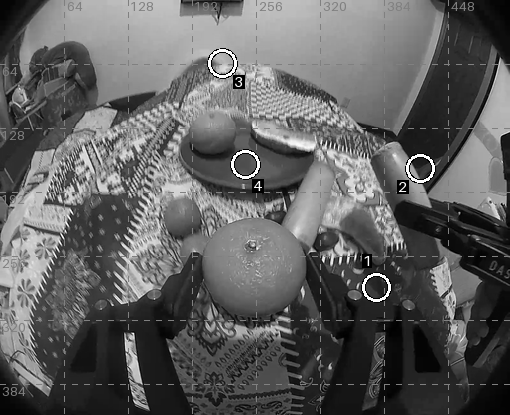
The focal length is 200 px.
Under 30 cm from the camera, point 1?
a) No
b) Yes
b)
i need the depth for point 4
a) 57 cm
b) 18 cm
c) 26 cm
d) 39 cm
c)
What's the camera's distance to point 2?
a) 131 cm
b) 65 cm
a)
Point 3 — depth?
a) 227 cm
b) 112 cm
b)
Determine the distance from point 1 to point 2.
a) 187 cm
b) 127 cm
a)
